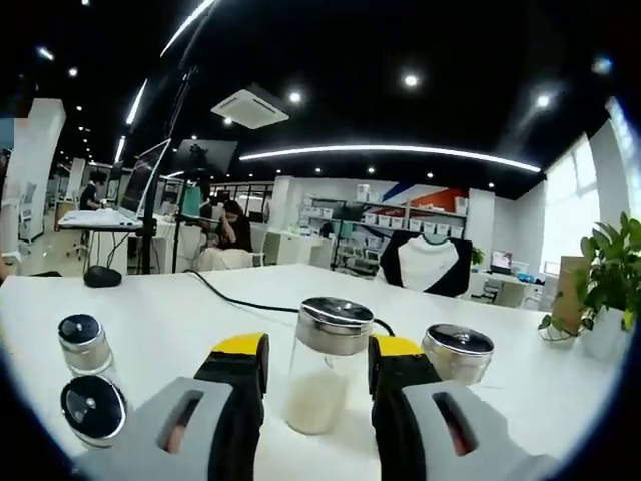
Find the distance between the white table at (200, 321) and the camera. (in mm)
288 millimeters
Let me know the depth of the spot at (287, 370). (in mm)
223 millimeters
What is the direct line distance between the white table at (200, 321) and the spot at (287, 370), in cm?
16.9 centimeters
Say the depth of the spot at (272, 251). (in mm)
3380 millimeters
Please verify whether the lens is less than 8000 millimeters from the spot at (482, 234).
yes
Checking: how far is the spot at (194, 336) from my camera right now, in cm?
24.1 centimeters
